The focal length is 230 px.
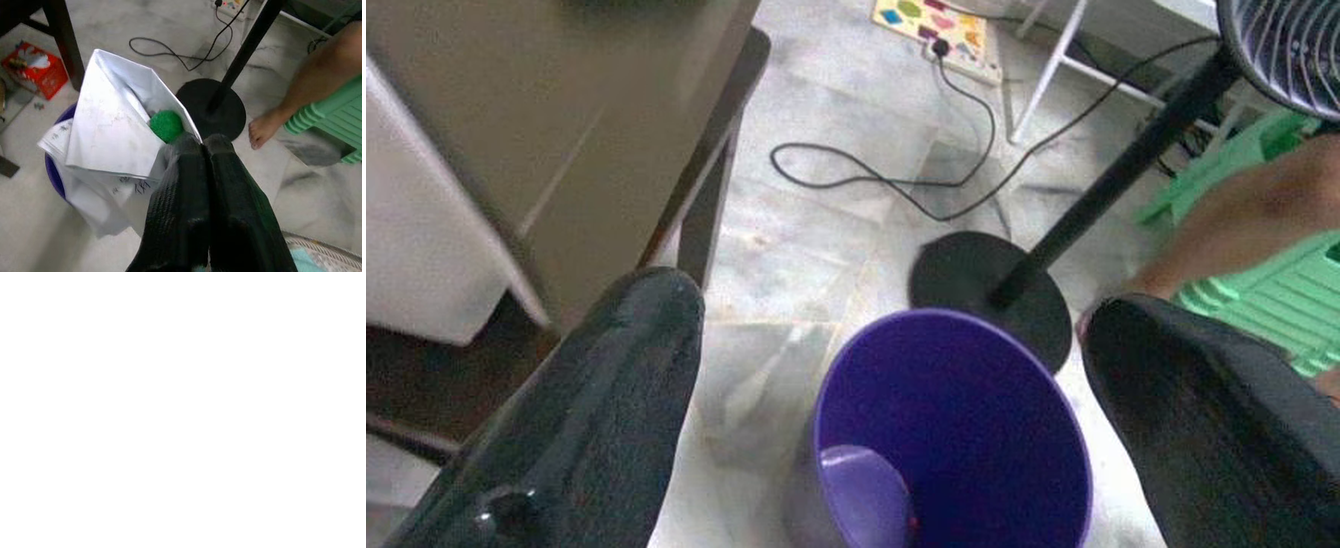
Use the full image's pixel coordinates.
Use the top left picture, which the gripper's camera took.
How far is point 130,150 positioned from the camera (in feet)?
0.354

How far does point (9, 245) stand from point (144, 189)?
0.718 metres

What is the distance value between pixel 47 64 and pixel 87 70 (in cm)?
75.1

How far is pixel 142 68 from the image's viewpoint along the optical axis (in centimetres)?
12.1

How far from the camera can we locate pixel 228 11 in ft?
3.779

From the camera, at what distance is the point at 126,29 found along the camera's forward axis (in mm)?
987

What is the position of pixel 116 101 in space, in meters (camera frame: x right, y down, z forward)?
(-0.032, -0.016, 0.113)

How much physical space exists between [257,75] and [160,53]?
17.63 inches

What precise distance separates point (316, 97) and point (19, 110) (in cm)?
93.3

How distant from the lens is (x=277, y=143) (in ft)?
3.013

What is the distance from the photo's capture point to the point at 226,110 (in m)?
0.896

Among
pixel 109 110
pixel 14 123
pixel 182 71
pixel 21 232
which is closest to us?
pixel 109 110

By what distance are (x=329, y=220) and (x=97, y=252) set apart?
2.672 feet

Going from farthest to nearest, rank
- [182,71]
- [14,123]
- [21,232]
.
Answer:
[182,71]
[14,123]
[21,232]

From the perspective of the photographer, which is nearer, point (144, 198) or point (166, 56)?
point (144, 198)

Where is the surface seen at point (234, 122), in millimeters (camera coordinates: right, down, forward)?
(206, -41, 885)

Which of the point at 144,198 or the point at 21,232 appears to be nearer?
the point at 144,198

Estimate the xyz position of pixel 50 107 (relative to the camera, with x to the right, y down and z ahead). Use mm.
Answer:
(-454, -92, 794)

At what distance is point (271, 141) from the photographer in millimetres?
916

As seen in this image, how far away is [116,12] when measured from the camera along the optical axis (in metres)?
1.013

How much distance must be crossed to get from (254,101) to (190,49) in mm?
359

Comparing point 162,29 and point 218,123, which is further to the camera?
point 162,29

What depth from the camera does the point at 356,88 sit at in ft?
2.243
